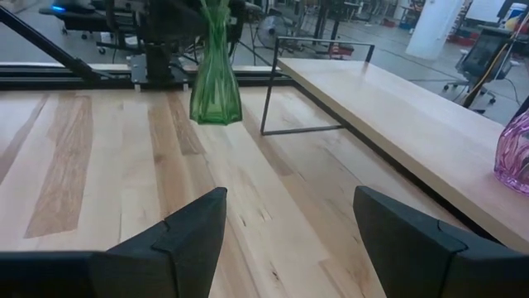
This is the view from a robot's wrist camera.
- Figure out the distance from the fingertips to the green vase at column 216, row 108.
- 23.3cm
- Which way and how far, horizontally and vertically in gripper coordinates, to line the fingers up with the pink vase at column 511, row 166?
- right: 18.2cm, down: 3.0cm
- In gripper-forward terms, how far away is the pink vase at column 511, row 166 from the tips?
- 9.5cm
